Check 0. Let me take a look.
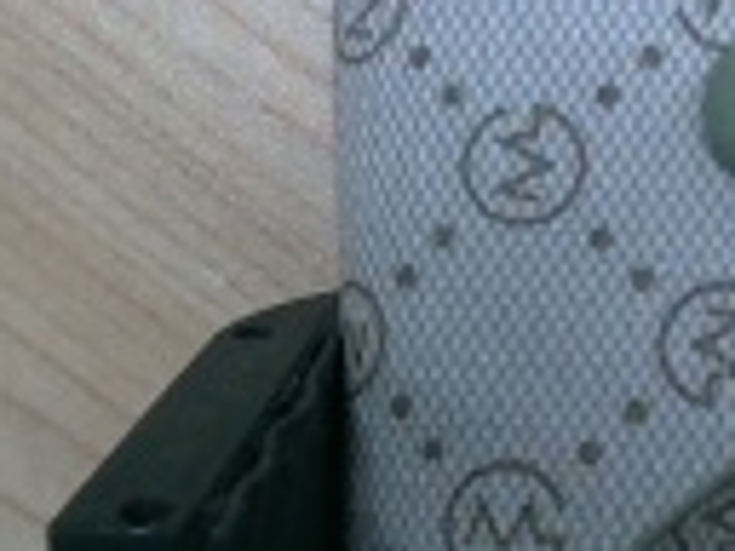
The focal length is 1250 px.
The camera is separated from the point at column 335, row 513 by 8.6 cm.
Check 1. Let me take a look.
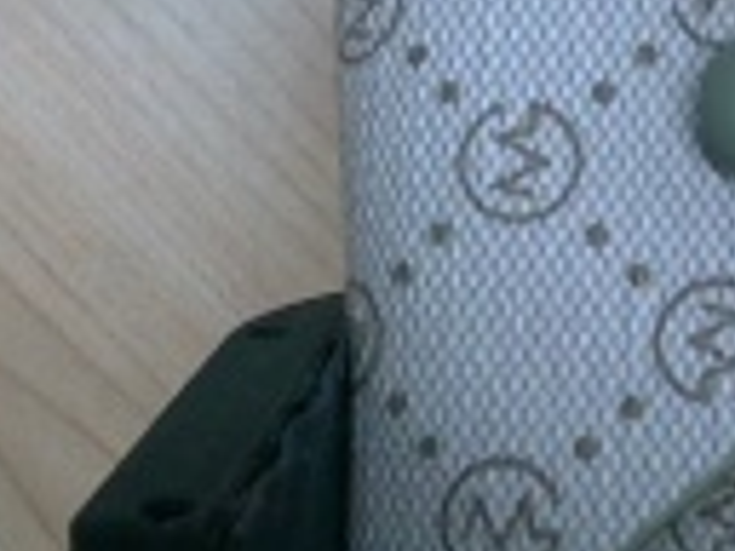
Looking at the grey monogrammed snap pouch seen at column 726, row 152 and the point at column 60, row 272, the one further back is the point at column 60, row 272.
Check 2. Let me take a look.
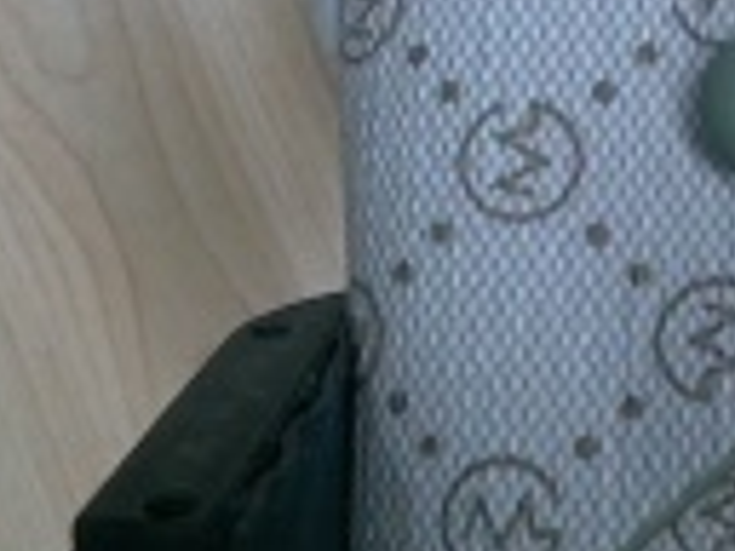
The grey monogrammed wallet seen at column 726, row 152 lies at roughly 8.0 cm from the camera.
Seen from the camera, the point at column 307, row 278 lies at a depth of 23.9 cm.
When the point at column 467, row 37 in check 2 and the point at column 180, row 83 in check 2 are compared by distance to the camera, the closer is the point at column 467, row 37 in check 2.
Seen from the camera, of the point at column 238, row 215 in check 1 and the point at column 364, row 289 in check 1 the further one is the point at column 238, row 215 in check 1.
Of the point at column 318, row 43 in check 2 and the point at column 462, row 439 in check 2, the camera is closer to the point at column 462, row 439 in check 2.
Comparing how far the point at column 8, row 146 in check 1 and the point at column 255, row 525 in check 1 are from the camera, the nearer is the point at column 255, row 525 in check 1.
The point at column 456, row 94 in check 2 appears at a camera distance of 8.4 cm.
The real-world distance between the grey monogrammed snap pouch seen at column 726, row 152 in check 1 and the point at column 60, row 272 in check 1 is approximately 13.4 cm.
